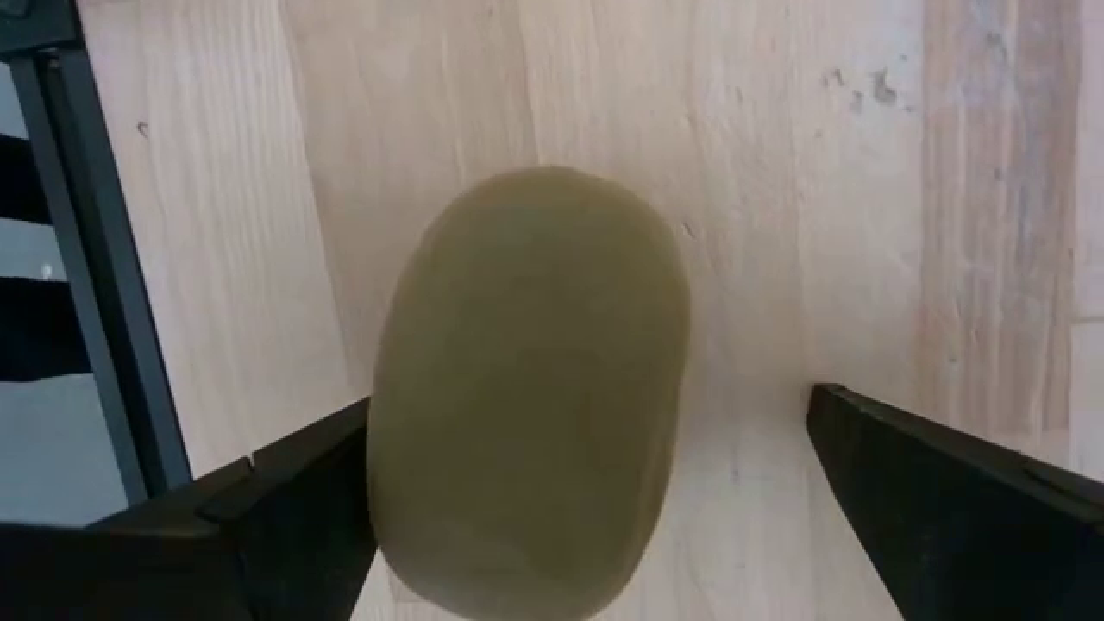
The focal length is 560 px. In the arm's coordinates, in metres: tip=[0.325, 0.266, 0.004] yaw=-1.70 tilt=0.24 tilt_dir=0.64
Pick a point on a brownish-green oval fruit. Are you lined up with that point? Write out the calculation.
Brownish-green oval fruit: pixel (525, 388)
Going straight down, the gripper lands at: (607, 409)
Error right in the image: about -0.010 m
Error up in the image: about 0.014 m
Image right, in the arm's axes = (cos(yaw), sin(yaw)) = (cos(-1.70), sin(-1.70)) = (-0.129, -0.992)
Image up, in the arm's axes = (-sin(yaw), cos(yaw)) = (0.992, -0.129)
Move = error right * image right + error up * image up = -0.010 * (-0.129, -0.992) + 0.014 * (0.992, -0.129) = (0.015, 0.008) m
Target = tip + move = (0.325, 0.266) + (0.015, 0.008) = (0.340, 0.274) m
Length of the move = sqrt(0.015^2 + 0.008^2) = 0.017 m
Lined up (within 0.02 m)? 0.017 < 0.02, so yes
